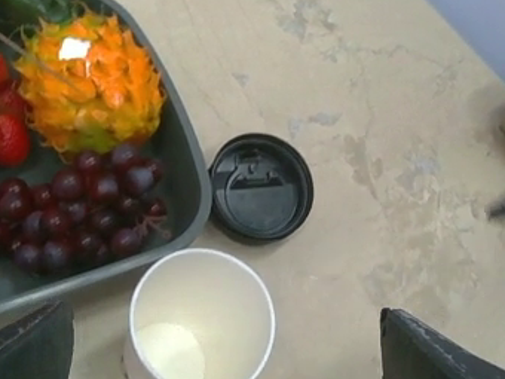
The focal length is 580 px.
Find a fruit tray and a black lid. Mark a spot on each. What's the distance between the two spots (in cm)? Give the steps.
Fruit tray: at (14, 281), depth ≈ 40.7 cm
Black lid: at (262, 180), depth ≈ 50.5 cm
Gap in the image plane ≈ 19.2 cm
Depth gap = 50.5 - 40.7 = 9.8 cm
Distance = √(gap in the image plane² + depth gap²) = √(19.2² + 9.8²) = 21.6 cm
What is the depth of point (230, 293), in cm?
37.8
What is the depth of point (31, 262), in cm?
37.8
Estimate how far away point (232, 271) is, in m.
0.363
